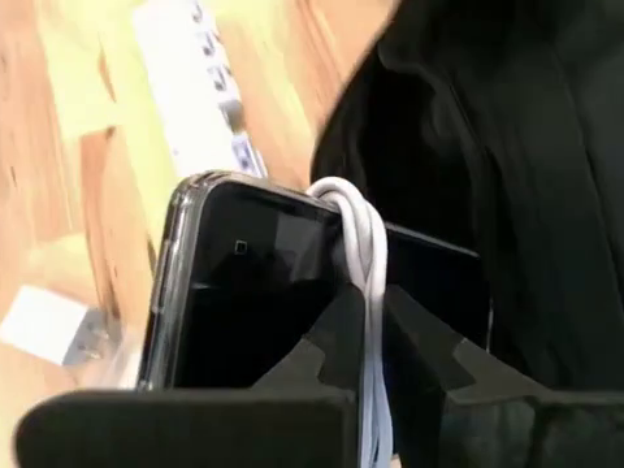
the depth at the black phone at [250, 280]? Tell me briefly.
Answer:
0.102 metres.
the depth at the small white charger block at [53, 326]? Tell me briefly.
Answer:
0.259 metres.
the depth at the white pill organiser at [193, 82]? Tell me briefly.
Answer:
0.291 metres.
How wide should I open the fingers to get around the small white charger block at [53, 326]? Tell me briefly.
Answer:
Probably around 0.037 metres.
